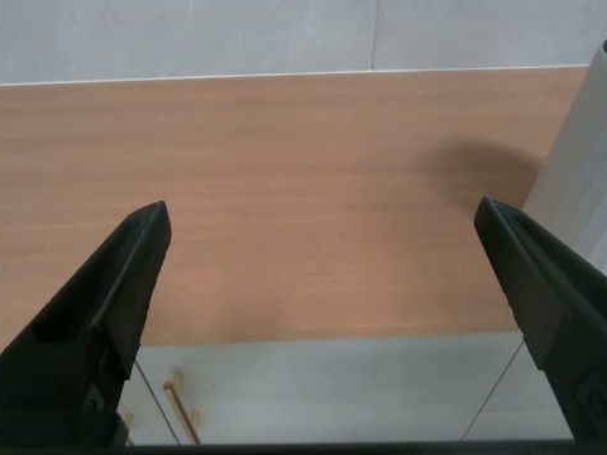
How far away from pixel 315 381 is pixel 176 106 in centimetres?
53.4

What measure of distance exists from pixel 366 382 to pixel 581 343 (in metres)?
0.368

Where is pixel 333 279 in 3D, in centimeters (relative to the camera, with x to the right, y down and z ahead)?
(2.9, 5.0, 39.7)

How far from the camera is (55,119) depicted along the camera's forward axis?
684 mm

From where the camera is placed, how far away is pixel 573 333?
0.088 metres

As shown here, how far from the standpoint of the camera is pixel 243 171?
1.815 feet

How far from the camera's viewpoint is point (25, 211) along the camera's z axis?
481 millimetres

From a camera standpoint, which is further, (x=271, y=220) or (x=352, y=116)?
(x=352, y=116)

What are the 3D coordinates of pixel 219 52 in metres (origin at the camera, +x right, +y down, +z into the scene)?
(-0.164, -0.342, 0.800)

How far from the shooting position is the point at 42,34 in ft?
2.469

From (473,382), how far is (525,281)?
0.391 metres

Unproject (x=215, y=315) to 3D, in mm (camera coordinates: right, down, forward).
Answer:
(-78, 78, 363)

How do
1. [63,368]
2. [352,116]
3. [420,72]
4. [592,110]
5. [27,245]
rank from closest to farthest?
[63,368] → [592,110] → [27,245] → [352,116] → [420,72]

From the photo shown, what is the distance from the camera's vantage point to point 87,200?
1.638 feet

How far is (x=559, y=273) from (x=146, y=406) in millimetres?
447

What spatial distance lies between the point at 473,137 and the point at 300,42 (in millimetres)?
382

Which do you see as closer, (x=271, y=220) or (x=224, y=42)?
(x=271, y=220)

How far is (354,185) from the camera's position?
1.732 ft

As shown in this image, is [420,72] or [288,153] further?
[420,72]

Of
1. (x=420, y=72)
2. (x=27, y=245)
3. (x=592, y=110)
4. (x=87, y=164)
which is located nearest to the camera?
(x=592, y=110)

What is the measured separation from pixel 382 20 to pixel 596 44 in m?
0.444

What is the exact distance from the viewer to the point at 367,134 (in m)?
0.642

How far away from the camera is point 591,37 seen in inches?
32.73
